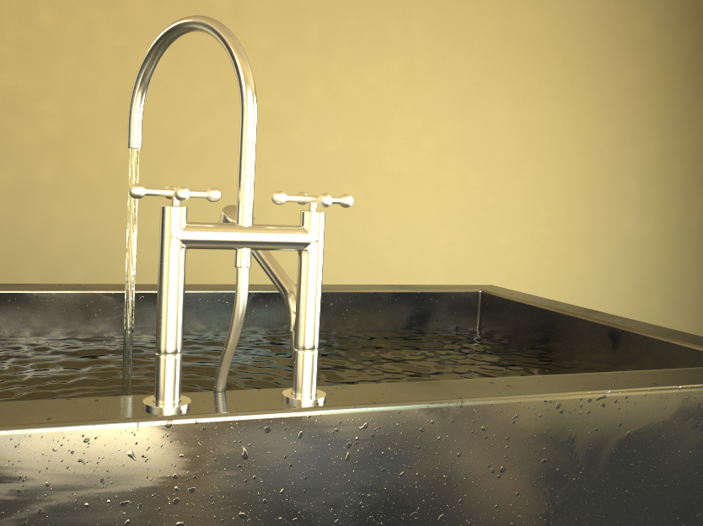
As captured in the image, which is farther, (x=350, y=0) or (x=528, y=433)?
(x=350, y=0)

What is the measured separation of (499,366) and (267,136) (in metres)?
2.88

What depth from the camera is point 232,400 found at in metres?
0.88

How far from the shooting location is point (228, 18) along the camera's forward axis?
4.08 meters

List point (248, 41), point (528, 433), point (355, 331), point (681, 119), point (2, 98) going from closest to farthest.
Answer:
point (528, 433), point (355, 331), point (2, 98), point (248, 41), point (681, 119)

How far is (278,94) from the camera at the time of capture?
167 inches

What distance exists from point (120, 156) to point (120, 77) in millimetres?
418

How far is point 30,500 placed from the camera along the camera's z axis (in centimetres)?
76

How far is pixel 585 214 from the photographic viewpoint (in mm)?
5138

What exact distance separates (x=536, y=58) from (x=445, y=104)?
74 centimetres

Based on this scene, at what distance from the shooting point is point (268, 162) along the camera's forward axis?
4.26m

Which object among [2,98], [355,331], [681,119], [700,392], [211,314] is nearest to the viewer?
[700,392]

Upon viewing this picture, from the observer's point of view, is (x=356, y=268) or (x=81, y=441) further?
(x=356, y=268)

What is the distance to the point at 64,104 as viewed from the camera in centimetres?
381

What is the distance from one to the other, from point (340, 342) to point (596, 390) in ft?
2.86

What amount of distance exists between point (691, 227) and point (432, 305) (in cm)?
417

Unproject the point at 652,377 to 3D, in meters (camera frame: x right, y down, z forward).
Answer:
(0.44, 0.17, 1.12)

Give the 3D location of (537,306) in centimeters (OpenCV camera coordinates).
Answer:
(45, 11, 184)

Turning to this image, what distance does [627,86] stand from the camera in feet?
16.9

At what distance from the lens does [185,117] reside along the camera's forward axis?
4.05 meters

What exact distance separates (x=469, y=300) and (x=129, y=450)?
1.40 m

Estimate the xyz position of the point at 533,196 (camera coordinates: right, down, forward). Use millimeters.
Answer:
(1206, -441, 4966)

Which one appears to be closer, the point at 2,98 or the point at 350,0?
the point at 2,98
